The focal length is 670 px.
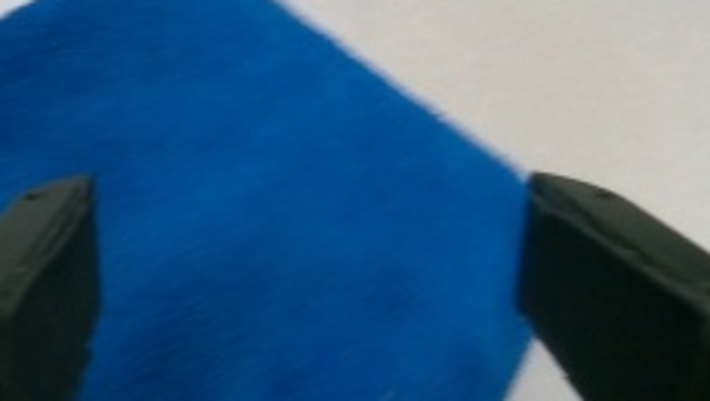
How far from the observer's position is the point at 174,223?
0.499 ft

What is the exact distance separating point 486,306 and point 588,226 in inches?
3.04

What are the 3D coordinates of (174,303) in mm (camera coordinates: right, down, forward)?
(-40, 23, 143)

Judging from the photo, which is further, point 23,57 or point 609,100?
point 609,100

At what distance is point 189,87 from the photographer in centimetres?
17.0

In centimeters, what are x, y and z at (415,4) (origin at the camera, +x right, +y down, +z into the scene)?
(1.9, -6.7, 23.2)

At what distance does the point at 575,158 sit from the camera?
0.218 m

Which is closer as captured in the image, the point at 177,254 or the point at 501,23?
the point at 177,254

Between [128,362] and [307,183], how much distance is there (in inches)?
2.42

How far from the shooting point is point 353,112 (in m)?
0.183

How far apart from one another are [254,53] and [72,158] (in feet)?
0.192

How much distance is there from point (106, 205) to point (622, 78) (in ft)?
0.584

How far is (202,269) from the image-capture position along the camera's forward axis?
0.149m

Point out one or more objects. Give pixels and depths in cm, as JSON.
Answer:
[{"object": "folded cloth", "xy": [233, 272], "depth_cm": 15.1}]

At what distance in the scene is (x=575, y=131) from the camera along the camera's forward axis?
0.734 feet

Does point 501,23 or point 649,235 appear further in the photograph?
point 501,23

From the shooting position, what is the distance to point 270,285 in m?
0.152

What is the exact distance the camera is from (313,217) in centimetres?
16.4
